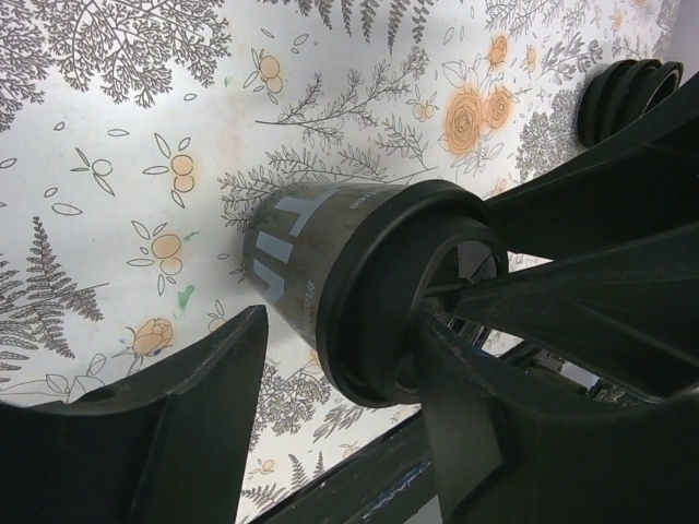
Query: Any idea how far point (306, 285) is from point (418, 236), in m? Number only.
Result: 0.04
Query: Which is further off, point (66, 286) or point (353, 144)?
Result: point (353, 144)
Query: So how far away from us is point (304, 492) in this picture, in m? Number only.
Result: 0.31
Query: Estimate how far point (186, 425) lies from point (353, 144) in the physical scene. Answer in m. Number only.
Result: 0.20
Query: Looking at this photo, what's the depth of point (186, 425), in m? Number only.
Result: 0.07
Query: How far does the camera sit from point (273, 199), in m? Number only.
Result: 0.21
